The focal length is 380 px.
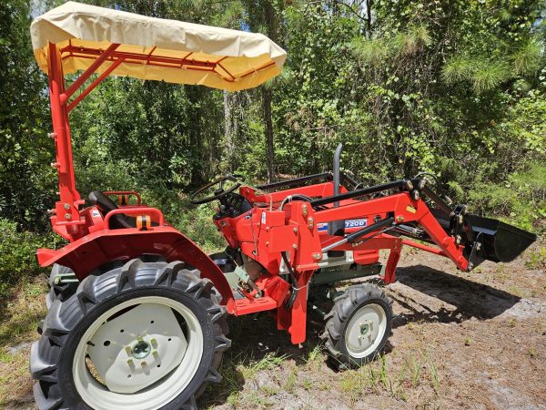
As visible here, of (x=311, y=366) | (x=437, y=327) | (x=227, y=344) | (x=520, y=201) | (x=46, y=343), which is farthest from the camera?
(x=520, y=201)

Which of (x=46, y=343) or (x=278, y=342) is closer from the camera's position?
(x=46, y=343)

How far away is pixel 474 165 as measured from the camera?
6859mm

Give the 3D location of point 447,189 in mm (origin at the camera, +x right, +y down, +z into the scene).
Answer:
(3214, -294, 7070)

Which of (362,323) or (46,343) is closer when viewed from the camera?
(46,343)

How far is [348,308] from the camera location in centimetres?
288

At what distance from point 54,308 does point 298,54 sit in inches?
258

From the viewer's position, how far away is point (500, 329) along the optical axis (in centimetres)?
364

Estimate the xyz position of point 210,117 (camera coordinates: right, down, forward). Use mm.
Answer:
(-1526, -2149, 9383)

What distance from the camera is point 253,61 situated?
3.13 m

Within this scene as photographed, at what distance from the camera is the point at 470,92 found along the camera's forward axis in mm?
6633

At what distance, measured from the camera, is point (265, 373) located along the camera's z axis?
287 cm

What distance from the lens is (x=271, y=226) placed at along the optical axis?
2.72 meters

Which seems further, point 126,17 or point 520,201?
point 520,201

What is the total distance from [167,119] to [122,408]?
7.01 meters

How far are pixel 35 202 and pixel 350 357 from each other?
4485mm

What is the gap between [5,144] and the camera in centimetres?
467

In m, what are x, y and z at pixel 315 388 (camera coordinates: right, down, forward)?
(0.30, 1.30, 2.71)

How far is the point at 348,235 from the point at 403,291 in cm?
179

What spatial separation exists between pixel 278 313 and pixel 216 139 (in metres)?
7.63

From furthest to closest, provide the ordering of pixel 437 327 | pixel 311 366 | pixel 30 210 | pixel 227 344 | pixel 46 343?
pixel 30 210
pixel 437 327
pixel 311 366
pixel 227 344
pixel 46 343

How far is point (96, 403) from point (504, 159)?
7.28 metres

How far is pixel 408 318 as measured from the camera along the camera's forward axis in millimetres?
3824
